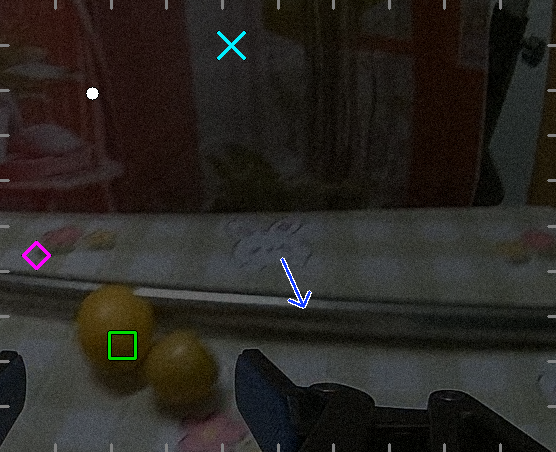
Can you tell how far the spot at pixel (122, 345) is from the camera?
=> 35.2 centimeters.
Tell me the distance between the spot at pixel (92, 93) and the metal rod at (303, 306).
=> 45.0 centimeters.
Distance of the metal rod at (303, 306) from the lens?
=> 39.4 centimeters.
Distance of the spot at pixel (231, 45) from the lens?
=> 66.7 centimeters.
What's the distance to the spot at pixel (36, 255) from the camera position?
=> 49.6 centimeters.
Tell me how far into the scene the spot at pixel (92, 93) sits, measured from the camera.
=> 68.5 centimeters.
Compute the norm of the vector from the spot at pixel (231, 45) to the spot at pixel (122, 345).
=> 43.9 centimeters.
